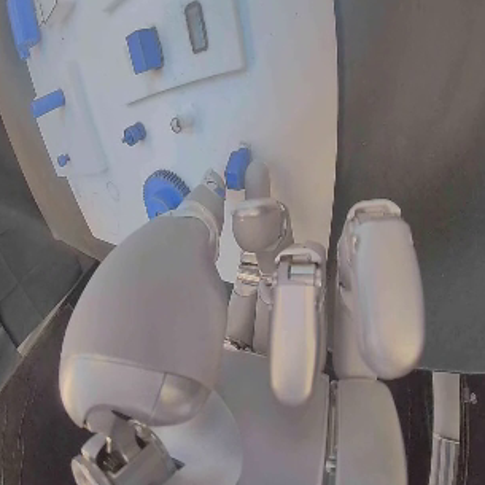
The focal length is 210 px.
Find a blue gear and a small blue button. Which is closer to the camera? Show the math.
Blue gear: pixel (162, 191), depth ≈ 18.7 cm
Small blue button: pixel (143, 46), depth ≈ 11.4 cm
Compare the depths: 11.4 < 18.7
Closer: small blue button
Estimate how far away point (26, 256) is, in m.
0.95
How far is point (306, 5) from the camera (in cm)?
8.4
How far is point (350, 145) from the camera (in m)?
0.11
